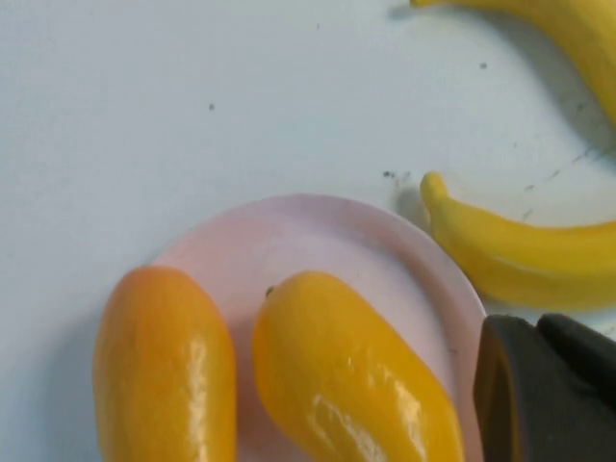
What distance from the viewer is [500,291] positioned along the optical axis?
296 mm

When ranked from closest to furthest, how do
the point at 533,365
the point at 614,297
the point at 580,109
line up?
the point at 533,365
the point at 614,297
the point at 580,109

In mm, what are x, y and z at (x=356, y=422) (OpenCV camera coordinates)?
(20, 69, 219)

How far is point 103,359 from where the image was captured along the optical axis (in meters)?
0.250

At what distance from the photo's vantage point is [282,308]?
255 mm

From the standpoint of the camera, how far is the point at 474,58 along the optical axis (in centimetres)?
38.3

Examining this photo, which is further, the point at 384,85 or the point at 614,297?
the point at 384,85

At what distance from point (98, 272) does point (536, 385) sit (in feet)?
0.969

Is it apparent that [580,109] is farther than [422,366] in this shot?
Yes

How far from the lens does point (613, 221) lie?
0.316 meters

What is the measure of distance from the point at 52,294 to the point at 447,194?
228mm

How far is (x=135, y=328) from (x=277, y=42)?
0.794 ft

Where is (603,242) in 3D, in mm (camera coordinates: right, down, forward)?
(147, 2, 288)

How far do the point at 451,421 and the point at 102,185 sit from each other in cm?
25.0

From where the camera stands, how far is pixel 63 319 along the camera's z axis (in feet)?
1.065

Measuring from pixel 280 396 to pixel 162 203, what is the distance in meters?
0.162

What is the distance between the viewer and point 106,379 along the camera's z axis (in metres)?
0.243

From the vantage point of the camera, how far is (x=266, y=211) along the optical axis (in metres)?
0.329

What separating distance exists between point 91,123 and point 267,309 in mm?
206

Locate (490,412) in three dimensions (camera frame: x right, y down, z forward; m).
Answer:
(0.033, 0.031, 0.105)

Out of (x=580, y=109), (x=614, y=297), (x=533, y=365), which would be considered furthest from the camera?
(x=580, y=109)

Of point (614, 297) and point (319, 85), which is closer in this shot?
point (614, 297)

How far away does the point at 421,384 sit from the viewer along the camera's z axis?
0.757 feet
